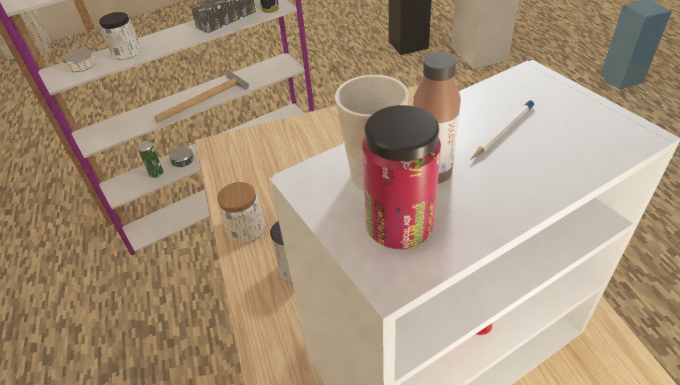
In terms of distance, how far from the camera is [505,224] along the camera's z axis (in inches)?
20.04

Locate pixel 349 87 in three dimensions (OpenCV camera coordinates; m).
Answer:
(0.009, -0.106, 0.517)

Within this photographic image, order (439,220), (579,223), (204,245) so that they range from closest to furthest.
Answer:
(439,220) → (579,223) → (204,245)

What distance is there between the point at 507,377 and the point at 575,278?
0.189 metres

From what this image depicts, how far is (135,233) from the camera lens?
6.568ft

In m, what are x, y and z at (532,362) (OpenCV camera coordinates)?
(0.310, 0.273, 0.830)

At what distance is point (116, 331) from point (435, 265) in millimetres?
1527

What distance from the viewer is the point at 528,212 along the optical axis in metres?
0.518

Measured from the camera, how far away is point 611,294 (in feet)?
5.515

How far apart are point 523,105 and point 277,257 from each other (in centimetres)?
50.6

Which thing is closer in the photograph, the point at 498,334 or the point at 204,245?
the point at 498,334

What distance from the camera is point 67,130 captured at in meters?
1.531

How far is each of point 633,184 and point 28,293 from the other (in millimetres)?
1936

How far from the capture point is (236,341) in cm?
90.7

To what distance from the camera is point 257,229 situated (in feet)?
3.473

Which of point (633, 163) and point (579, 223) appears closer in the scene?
point (633, 163)

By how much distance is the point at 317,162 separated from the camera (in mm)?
595

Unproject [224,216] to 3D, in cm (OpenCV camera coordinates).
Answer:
(-22.9, 4.8, 102.2)

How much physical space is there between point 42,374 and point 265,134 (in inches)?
41.95

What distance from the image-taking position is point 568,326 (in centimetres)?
87.0

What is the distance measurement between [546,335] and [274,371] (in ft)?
1.502

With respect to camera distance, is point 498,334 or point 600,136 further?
point 498,334

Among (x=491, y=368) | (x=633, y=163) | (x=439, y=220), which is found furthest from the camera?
(x=491, y=368)
